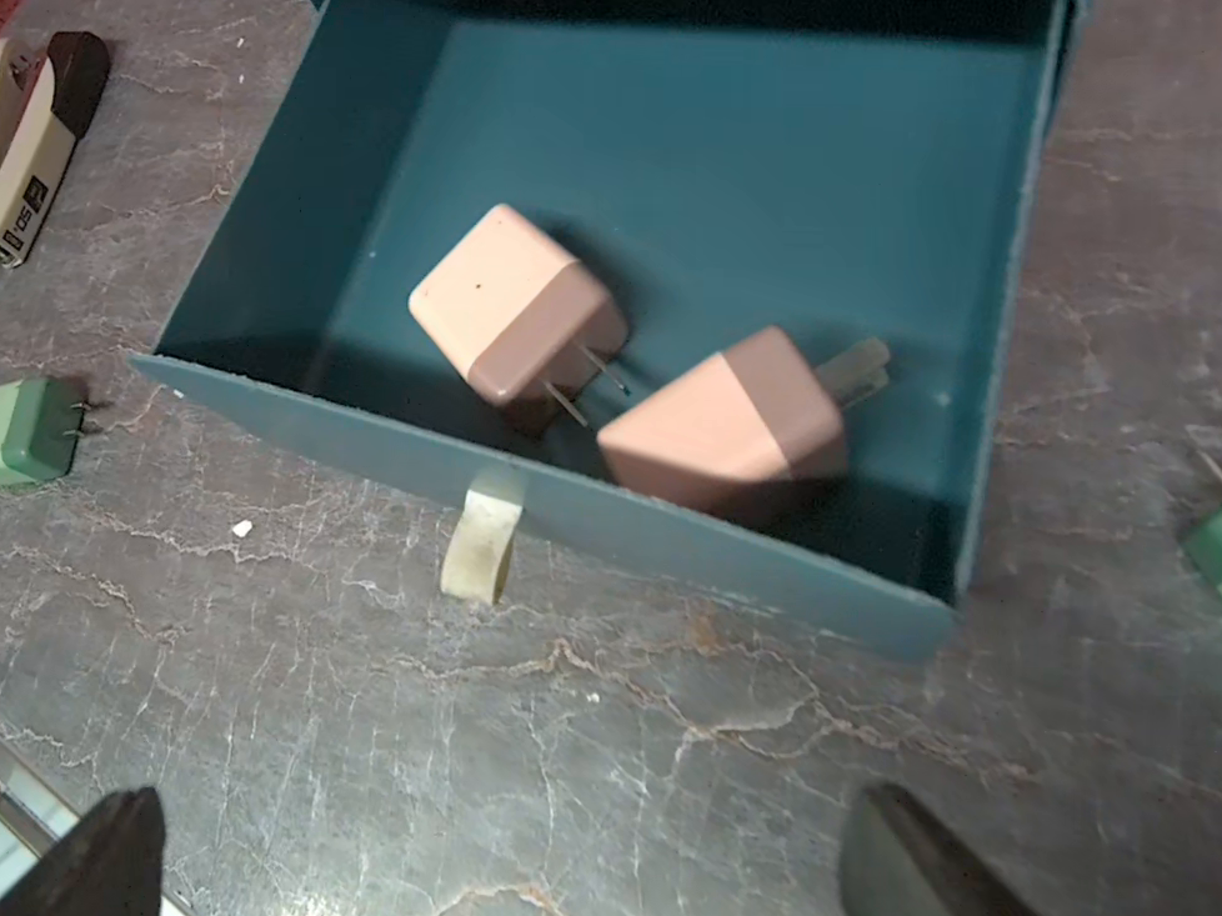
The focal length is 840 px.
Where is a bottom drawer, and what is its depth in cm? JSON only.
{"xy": [774, 145], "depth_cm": 23.7}
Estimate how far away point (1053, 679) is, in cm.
23.1
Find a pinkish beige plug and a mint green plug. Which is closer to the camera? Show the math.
Pinkish beige plug: at (516, 311), depth ≈ 21.6 cm
Mint green plug: at (24, 416), depth ≈ 38.2 cm
Compare the depths: 21.6 < 38.2
Closer: pinkish beige plug
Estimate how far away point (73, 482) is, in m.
0.392
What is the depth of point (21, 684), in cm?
35.4
